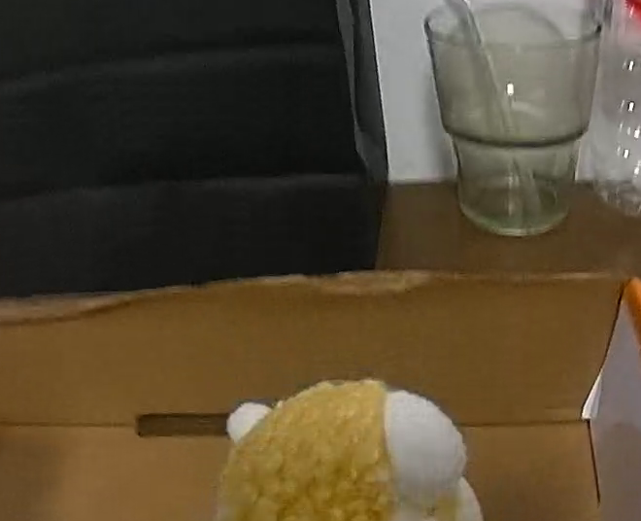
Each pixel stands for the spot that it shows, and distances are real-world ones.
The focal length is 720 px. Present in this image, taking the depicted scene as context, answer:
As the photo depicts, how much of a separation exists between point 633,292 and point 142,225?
0.236 metres

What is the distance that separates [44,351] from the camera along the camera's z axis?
0.282 meters

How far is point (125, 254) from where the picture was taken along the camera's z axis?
0.368m

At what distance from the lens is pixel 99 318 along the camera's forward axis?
267 millimetres

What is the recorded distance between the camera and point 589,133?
1.199ft

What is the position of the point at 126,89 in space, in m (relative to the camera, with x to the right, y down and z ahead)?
(-0.087, -0.080, 0.315)

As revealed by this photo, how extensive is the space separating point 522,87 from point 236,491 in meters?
0.260

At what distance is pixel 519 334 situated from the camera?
0.803ft

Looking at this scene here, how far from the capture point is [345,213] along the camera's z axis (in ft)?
1.090

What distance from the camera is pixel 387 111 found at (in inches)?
16.67

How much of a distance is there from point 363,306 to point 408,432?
4.67 inches

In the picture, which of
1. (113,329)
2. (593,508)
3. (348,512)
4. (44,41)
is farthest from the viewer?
(44,41)

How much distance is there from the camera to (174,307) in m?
0.259

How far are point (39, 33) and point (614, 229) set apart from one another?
310mm

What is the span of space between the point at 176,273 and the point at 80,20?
13.9 cm

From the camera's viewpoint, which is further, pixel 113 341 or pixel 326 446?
pixel 113 341

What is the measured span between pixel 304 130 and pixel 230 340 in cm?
10.1

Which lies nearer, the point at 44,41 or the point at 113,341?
the point at 113,341

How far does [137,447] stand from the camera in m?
0.291

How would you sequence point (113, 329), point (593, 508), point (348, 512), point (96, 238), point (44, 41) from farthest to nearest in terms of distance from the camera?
point (96, 238)
point (44, 41)
point (113, 329)
point (593, 508)
point (348, 512)

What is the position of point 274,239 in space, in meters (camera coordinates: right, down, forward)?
(-0.022, -0.010, 0.347)

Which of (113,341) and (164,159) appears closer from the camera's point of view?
(113,341)

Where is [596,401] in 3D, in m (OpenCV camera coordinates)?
(0.104, 0.051, 0.255)
